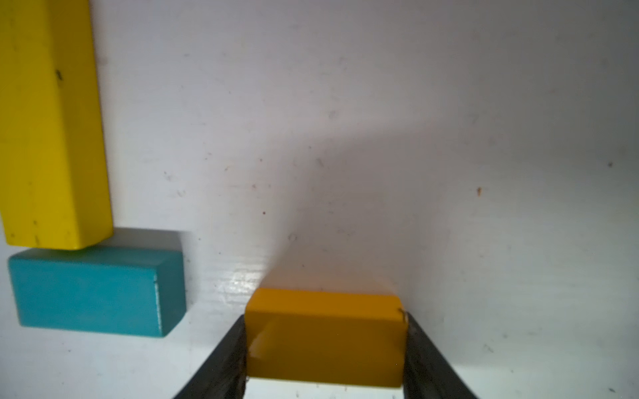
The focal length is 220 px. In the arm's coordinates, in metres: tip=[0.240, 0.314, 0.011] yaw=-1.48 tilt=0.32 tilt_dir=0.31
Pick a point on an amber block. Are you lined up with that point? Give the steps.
Amber block: pixel (324, 337)
Going straight down, the gripper lands at: (320, 325)
Offset right in the picture ≈ 0.003 m
Offset up in the picture ≈ 0.007 m, ignoring height (the point only appears below the landing spot because of the viewpoint)
Picture right, in the arm's axes = (cos(yaw), sin(yaw)) = (cos(-1.48), sin(-1.48)) = (0.091, -0.996)
Picture up, in the arm's axes = (-sin(yaw), cos(yaw)) = (0.996, 0.091)
Move = offset right × picture right + offset up × picture up = 0.003 × (0.091, -0.996) + 0.007 × (0.996, 0.091) = (0.007, -0.002) m
New position = tip + move = (0.240, 0.314) + (0.007, -0.002) = (0.247, 0.312) m
Length of the move = √(0.007² + (-0.002)²) = 0.007 m
Lined up (within 0.02 m)? 0.007 < 0.02, so yes
